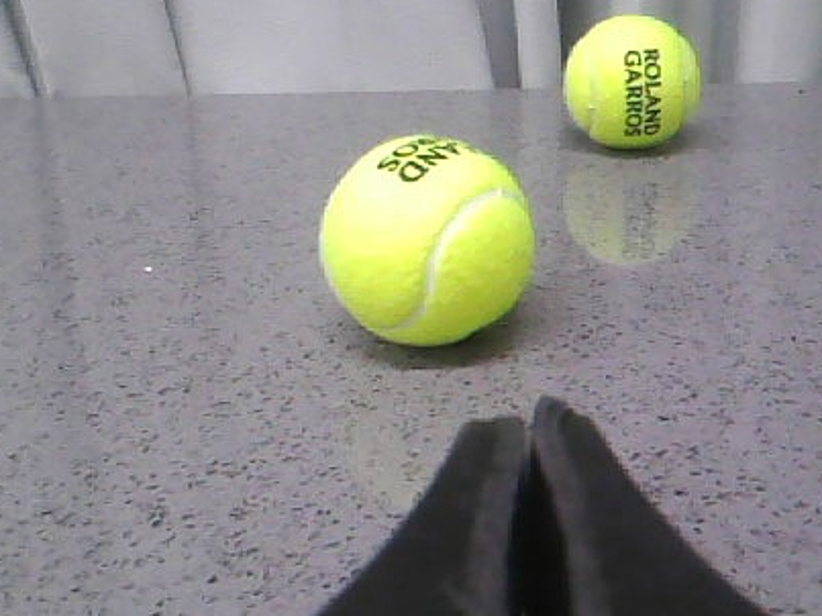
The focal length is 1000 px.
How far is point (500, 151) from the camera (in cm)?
52.5
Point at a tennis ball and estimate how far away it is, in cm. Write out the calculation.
Pixel: (427, 225)
Opposite edges: (332, 290), (518, 188)
Apparent span = √((518 − 332)² + (290 − 188)²) = 212 px
True span ≈ 6.6 cm
Depth = focal length × true span / apparent span = 1000 × 6.6 / 212 = 31.1 cm
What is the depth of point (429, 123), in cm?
57.8
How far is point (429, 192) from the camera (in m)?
0.30
